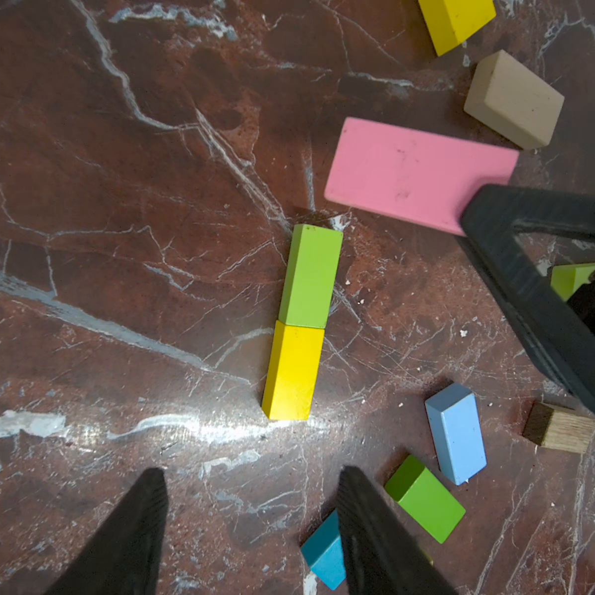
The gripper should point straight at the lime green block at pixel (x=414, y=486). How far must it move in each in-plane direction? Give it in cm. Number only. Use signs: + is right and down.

10.7, 11.7

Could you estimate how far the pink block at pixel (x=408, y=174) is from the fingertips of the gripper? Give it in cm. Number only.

11.2

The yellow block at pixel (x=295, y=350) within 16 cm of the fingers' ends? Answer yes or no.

yes

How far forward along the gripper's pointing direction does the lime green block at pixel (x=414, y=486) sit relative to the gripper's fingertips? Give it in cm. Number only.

8.1

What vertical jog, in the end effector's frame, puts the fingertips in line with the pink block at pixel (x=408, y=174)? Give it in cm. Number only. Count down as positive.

-7.0

